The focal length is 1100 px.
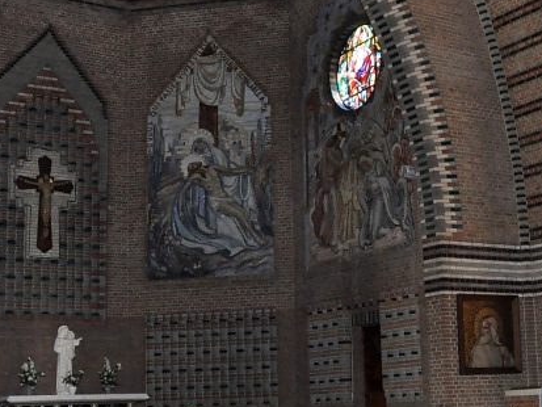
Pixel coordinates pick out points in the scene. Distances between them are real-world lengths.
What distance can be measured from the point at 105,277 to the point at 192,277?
5.58 feet

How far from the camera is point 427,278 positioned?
661 inches

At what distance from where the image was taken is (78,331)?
2170cm

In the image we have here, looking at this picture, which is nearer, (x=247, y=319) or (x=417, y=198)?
(x=417, y=198)

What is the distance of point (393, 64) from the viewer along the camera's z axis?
1696cm

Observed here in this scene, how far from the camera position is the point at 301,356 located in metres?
21.3

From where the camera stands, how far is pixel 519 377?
16.8 m

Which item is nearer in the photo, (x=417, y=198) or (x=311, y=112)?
(x=417, y=198)

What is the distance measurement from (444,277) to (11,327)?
8790 millimetres

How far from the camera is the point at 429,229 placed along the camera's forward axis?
16.8 meters

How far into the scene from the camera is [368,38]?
20.1 m

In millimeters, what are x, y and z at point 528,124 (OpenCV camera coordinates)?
(4003, -1239, 16861)

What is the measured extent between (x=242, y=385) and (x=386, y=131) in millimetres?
5925

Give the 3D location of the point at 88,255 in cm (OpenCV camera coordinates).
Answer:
(-357, 102, 2208)

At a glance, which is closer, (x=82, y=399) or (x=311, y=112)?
(x=82, y=399)

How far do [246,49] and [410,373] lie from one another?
8.42m

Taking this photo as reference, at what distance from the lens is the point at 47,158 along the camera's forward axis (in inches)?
868

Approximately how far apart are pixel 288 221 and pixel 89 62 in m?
5.16

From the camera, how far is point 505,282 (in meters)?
16.9

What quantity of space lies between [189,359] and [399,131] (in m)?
6.44

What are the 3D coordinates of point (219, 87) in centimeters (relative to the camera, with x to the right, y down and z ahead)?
(-104, -238, 2275)
